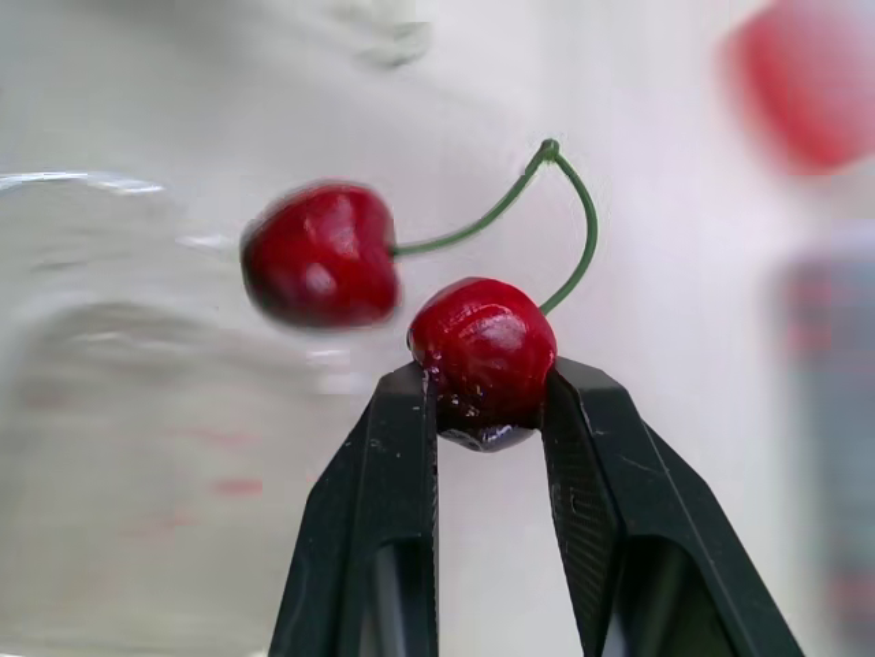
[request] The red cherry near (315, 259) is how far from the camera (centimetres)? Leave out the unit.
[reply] 8.9
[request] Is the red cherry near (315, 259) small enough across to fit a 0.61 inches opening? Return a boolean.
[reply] false
